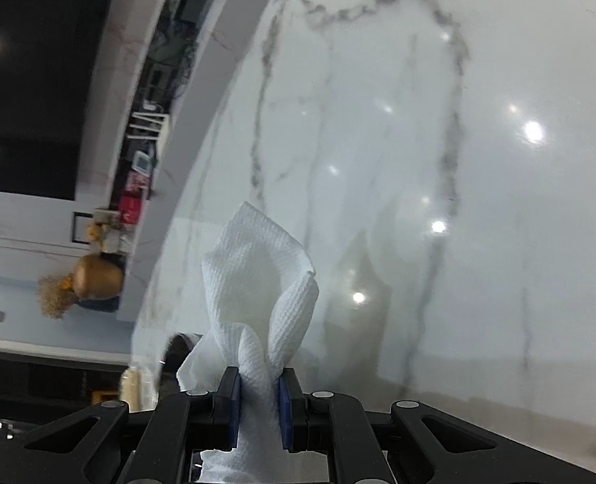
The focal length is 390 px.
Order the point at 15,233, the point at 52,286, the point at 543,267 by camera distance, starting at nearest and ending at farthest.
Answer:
the point at 543,267 < the point at 15,233 < the point at 52,286

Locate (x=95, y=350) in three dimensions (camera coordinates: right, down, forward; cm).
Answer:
(-143.3, 74.7, 241.1)

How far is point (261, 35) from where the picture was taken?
393 mm

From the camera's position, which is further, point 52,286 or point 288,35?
point 52,286

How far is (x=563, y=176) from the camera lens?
10.5cm

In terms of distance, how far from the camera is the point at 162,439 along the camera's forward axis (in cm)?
6.5

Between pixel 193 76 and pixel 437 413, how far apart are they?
4.761 ft

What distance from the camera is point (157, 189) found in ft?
5.538

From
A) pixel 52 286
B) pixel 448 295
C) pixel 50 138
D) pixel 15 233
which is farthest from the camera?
pixel 52 286

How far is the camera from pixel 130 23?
1.279 metres

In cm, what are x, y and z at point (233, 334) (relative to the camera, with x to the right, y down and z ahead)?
(-2.2, 3.1, 12.7)

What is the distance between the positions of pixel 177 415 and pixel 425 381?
4.08 inches

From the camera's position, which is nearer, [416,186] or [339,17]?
[416,186]

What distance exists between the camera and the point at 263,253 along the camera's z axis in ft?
0.465

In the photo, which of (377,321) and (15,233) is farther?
(15,233)

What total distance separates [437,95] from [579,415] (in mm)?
140

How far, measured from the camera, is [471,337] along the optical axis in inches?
5.05

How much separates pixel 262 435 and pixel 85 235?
2.400 metres

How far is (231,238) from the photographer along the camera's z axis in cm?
14.4

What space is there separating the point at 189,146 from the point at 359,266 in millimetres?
1493

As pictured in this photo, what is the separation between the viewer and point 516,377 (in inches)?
4.26

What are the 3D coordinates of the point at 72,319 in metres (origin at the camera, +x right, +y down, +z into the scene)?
(-1.598, 0.525, 2.396)

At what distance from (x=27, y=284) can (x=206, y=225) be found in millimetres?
2637
